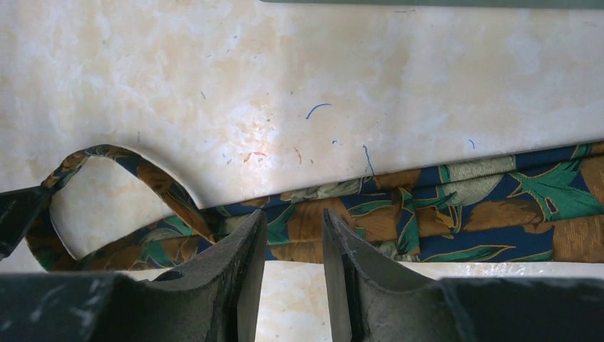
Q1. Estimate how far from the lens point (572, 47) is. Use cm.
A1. 16.7 cm

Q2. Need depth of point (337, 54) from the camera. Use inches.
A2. 8.5 in

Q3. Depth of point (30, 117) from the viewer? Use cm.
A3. 36.4 cm

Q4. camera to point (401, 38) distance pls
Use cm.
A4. 19.8 cm

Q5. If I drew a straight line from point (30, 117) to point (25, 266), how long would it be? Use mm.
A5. 217 mm

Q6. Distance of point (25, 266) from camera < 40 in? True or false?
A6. true

